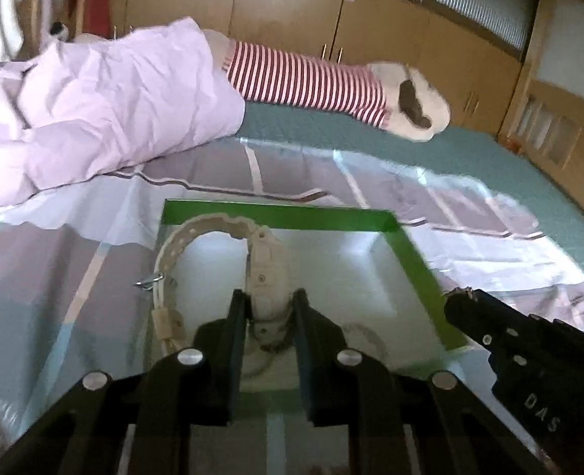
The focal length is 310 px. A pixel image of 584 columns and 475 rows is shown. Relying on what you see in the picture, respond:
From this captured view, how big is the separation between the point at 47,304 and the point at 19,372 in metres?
0.083

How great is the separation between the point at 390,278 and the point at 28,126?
22.72 inches

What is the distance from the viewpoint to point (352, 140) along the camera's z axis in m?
0.756

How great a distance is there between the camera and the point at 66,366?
207mm

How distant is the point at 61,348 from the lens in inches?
8.54

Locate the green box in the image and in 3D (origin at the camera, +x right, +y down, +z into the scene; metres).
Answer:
(283, 218), at (-0.010, -0.021, 0.355)

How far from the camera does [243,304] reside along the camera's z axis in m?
0.111

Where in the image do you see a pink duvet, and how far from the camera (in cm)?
[89,119], 37.8 cm

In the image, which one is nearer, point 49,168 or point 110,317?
point 110,317

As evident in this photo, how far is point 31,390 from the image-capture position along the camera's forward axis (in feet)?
0.548

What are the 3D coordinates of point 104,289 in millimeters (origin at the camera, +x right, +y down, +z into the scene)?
(-194, 57, 282)

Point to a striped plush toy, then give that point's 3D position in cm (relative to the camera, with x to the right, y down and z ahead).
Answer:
(318, 83), at (8.6, -45.3, 84.8)

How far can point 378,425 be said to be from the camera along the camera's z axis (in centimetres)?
5.5

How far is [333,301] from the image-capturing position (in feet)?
1.137

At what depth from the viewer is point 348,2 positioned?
34.75 inches

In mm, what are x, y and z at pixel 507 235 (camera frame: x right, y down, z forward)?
(470, 3, 563)

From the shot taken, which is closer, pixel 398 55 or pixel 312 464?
pixel 312 464

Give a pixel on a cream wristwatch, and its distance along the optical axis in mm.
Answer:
[262, 272], 118 mm

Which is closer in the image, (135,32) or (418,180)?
(135,32)

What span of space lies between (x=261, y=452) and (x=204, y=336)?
0.605ft

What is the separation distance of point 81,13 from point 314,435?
1.105 metres
